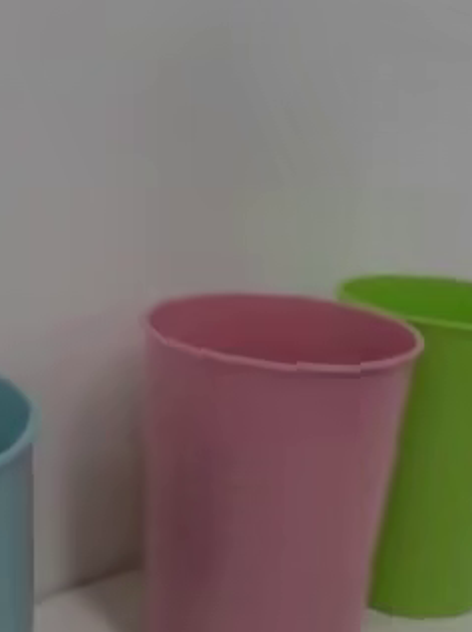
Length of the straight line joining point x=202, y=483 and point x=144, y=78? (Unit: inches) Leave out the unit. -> 9.8
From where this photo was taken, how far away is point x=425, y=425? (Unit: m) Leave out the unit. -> 0.517
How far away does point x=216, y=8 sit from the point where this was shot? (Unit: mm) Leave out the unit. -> 520
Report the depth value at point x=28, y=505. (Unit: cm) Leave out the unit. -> 29.6
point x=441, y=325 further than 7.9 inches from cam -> Yes
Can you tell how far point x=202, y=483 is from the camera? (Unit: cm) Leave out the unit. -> 42.3
